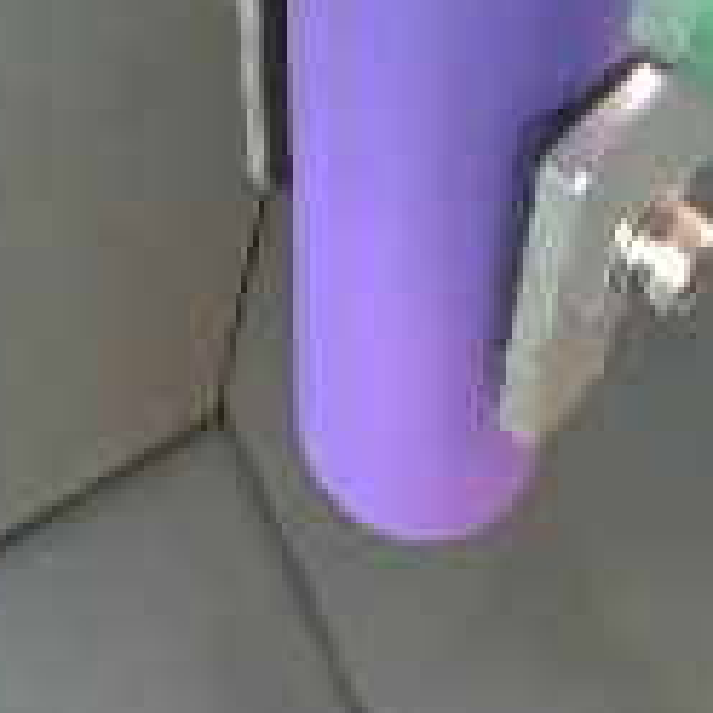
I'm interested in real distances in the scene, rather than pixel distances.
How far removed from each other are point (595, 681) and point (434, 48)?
19.6cm

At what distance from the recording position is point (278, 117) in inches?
5.97

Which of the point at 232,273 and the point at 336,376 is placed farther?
the point at 232,273

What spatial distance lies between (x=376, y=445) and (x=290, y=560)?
204 mm

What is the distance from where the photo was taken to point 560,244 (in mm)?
119

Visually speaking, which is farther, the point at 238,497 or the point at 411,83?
the point at 238,497

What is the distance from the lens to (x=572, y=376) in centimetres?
13.9

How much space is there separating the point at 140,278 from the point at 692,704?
0.754 ft

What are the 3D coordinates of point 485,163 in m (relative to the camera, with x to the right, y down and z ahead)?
(0.017, -0.019, 0.123)

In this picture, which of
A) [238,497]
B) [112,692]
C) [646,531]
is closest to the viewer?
[646,531]

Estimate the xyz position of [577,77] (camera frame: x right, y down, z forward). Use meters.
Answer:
(0.029, -0.027, 0.120)

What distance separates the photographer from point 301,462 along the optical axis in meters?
0.345

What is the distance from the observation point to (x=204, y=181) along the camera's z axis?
1.190 ft

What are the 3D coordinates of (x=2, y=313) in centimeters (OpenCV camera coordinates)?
(-13.2, -1.2, 33.6)

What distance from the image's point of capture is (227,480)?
368mm

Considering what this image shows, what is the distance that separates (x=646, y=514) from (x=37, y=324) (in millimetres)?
224

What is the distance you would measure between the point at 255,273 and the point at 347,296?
235 mm

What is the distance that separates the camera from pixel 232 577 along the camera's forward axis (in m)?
0.347

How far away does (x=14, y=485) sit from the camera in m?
0.343

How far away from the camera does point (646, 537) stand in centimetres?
26.6

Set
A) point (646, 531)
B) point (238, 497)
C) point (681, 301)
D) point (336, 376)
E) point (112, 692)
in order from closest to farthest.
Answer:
point (681, 301)
point (336, 376)
point (646, 531)
point (112, 692)
point (238, 497)

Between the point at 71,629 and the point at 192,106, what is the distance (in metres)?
0.158
